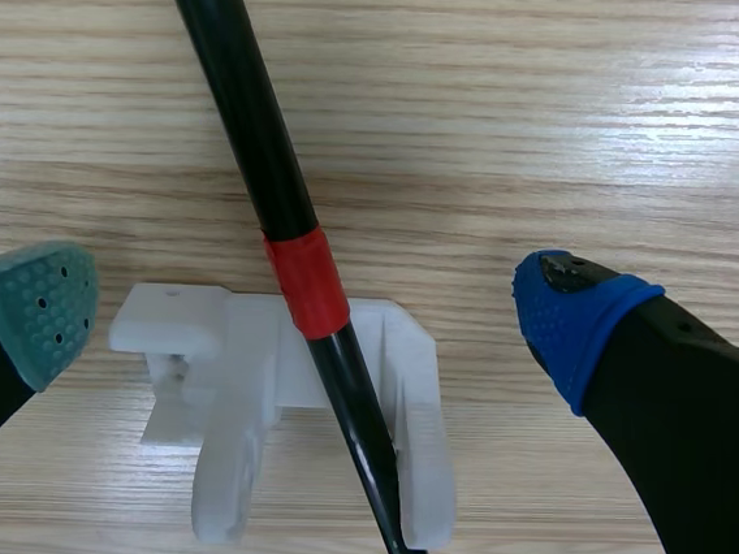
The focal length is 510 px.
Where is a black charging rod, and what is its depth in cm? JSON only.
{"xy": [243, 122], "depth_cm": 10.1}
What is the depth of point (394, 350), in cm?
14.1
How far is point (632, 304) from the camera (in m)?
0.08
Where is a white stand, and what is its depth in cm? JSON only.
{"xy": [221, 389], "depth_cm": 13.4}
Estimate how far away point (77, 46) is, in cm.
11.9
